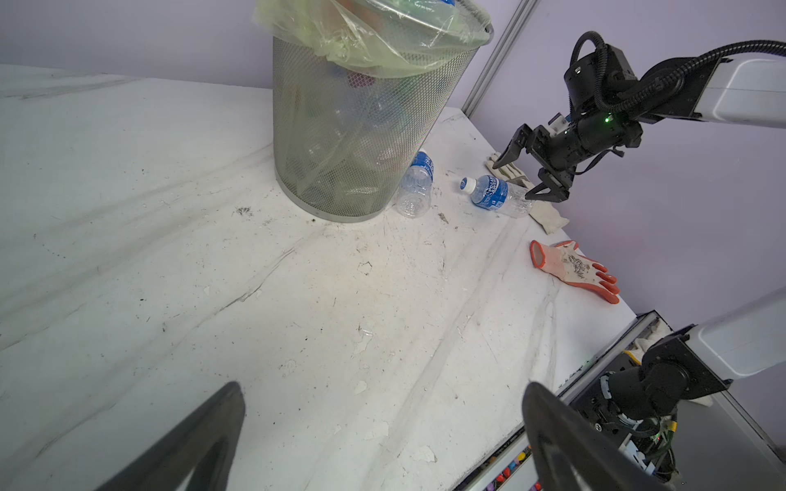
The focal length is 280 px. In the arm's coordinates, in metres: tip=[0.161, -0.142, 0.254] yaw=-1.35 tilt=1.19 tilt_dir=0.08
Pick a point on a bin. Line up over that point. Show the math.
Bin: pixel (348, 135)
Spot straight below the gripper: (298, 461)
Error right in the picture ≈ -0.015 m, after correcting for the viewing angle (in raw pixels, the point is right of the landing spot)
Error up in the picture ≈ 0.283 m
Picture right, in the arm's axes = (cos(yaw), sin(yaw)) = (cos(-1.35), sin(-1.35)) = (0.219, -0.976)
Picture up, in the arm's axes = (-sin(yaw), cos(yaw)) = (0.976, 0.219)
Move = error right · picture right + error up · picture up = -0.015 · (0.219, -0.976) + 0.283 · (0.976, 0.219) = (0.273, 0.077) m
Goal = tip + move = (0.161, -0.142) + (0.273, 0.077) = (0.434, -0.065) m
Distance to move = √(0.273² + 0.077²) = 0.284 m
Lined up before moving (within 0.02 m)? 0.284 ≥ 0.02, so no
